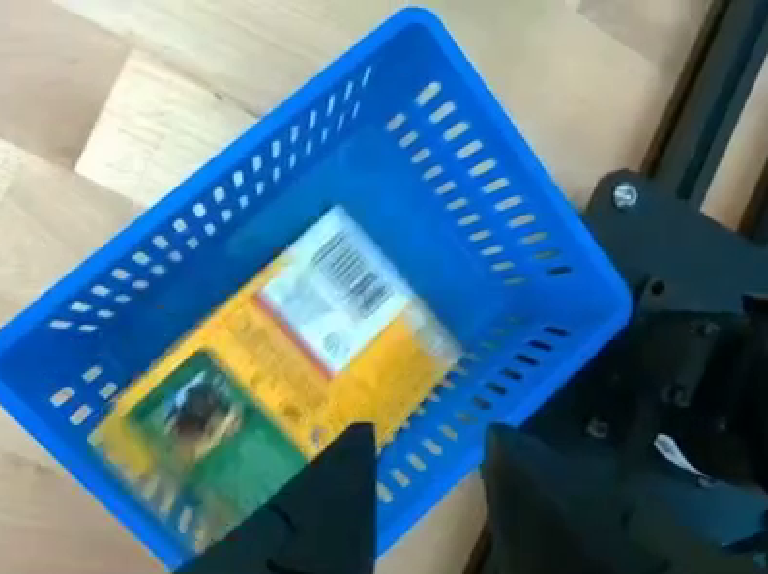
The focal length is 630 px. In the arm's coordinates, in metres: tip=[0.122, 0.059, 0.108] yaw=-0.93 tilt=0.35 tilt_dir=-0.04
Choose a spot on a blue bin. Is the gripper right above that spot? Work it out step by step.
Blue bin: pixel (391, 142)
Spot straight below the gripper: (334, 368)
Gap right in the picture ≈ 0.021 m
Gap up in the picture ≈ 0.080 m
Picture right, in the arm's axes = (cos(yaw), sin(yaw)) = (cos(-0.93), sin(-0.93)) = (0.598, -0.802)
Picture up, in the arm's axes = (-sin(yaw), cos(yaw)) = (0.802, 0.598)
Move = gap right × picture right + gap up × picture up = 0.021 × (0.598, -0.802) + 0.080 × (0.802, 0.598) = (0.077, 0.031) m
Target = tip + move = (0.122, 0.059) + (0.077, 0.031) = (0.199, 0.090) m
Distance to move = √(0.077² + 0.031²) = 0.083 m
Lined up (within 0.02 m)? 0.083 ≥ 0.02, so no
